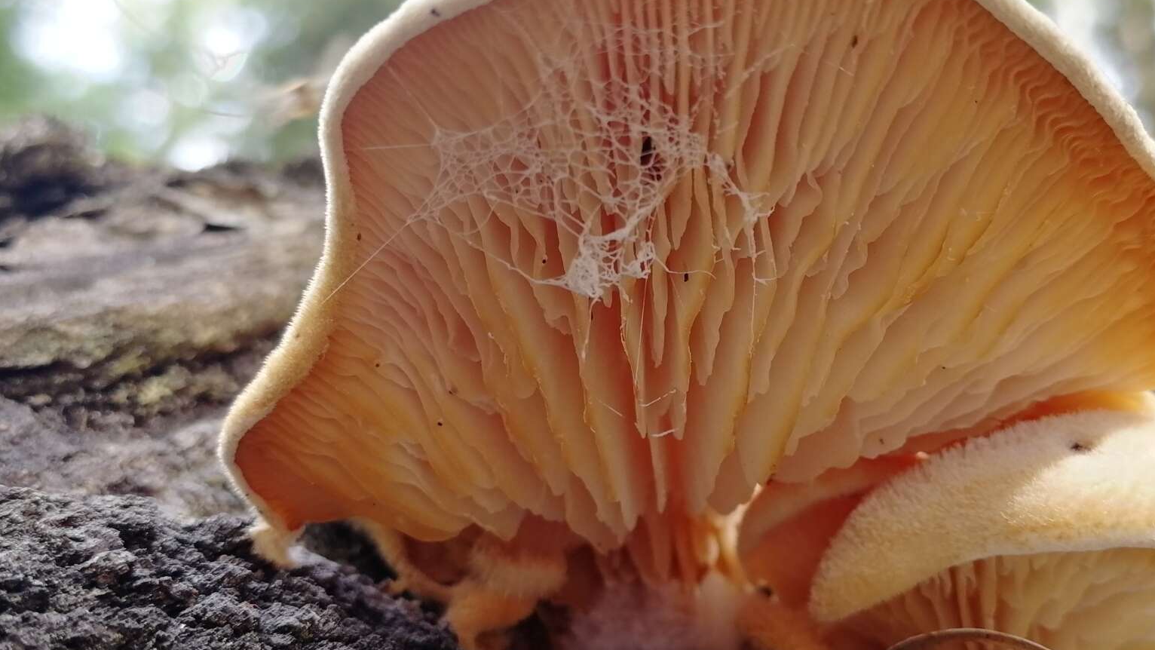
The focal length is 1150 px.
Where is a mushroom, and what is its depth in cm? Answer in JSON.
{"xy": [700, 249], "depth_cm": 8.1}
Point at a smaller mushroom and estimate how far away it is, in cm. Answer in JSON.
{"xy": [1033, 572], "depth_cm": 8.7}
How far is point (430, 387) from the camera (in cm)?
8.9
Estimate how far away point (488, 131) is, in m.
0.075
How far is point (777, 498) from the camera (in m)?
0.098
